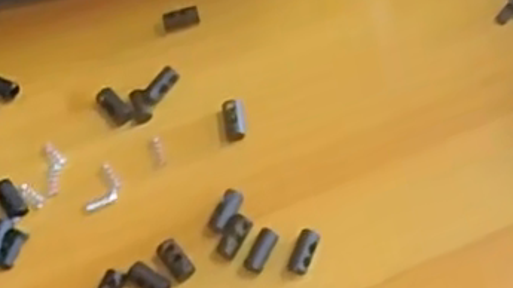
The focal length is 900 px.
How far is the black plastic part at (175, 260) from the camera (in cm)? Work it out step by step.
Edge pixels: (161, 242), (189, 278)
Physical size ≈ 2.0 cm
Apparent size = √((189 − 161)² + (278 − 242)²) = 46 px
Distance = focal length × physical size / apparent size = 900 × 2.0 / 46 = 39.1 cm
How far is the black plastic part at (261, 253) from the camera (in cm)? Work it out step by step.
Edge pixels: (272, 229), (250, 271)
Physical size ≈ 2.0 cm
Apparent size = √((272 − 250)² + (271 − 229)²) = 47 px
Distance = focal length × physical size / apparent size = 900 × 2.0 / 47 = 38.3 cm
